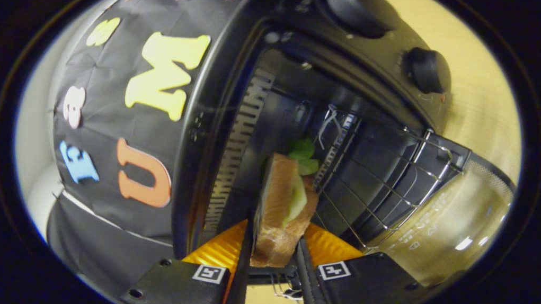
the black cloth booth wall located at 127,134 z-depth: 508 mm
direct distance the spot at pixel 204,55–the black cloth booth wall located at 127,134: 446 mm
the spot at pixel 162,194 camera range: 583 mm
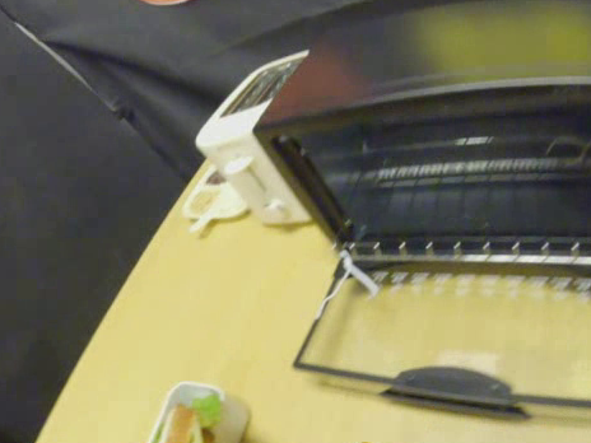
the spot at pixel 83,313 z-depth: 939 mm
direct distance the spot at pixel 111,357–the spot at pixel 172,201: 666 mm
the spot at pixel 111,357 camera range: 477 mm
